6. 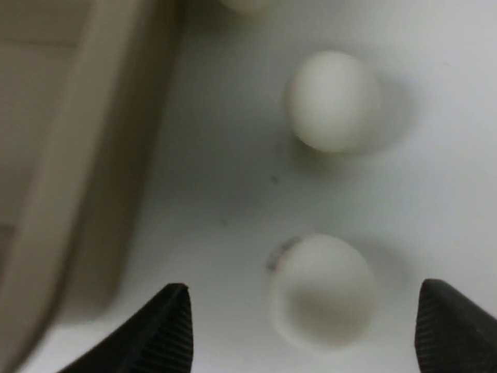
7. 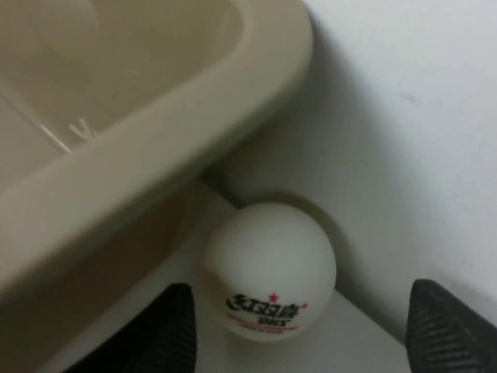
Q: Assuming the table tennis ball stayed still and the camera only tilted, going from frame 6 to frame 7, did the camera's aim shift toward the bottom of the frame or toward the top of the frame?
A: toward the top of the frame
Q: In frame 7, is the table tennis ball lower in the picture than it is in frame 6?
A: yes
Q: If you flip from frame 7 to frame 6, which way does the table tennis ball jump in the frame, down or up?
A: up
